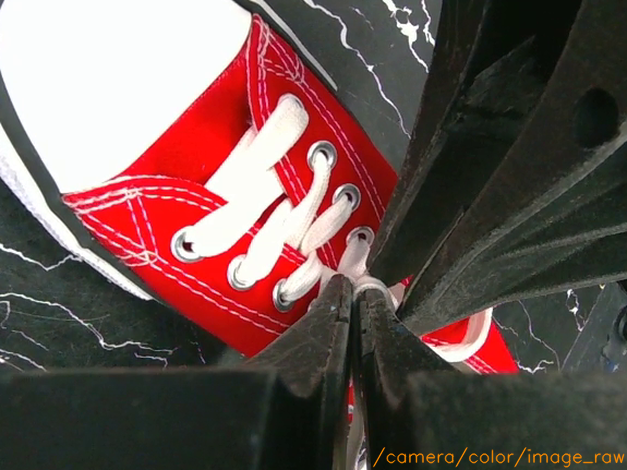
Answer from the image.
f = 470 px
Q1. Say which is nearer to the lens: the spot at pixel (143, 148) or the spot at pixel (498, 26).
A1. spot at pixel (498, 26)

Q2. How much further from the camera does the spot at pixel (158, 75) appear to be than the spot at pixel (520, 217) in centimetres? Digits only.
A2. 2.6

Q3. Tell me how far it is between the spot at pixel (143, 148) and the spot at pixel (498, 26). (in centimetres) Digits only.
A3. 8.2

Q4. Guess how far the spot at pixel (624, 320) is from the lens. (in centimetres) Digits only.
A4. 35.2

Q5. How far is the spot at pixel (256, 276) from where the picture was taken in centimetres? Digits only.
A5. 13.0

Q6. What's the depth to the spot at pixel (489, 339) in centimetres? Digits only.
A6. 17.8

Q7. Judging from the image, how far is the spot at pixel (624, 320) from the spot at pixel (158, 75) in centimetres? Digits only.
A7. 38.6

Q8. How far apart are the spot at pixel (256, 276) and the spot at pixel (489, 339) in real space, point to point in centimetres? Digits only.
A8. 10.0

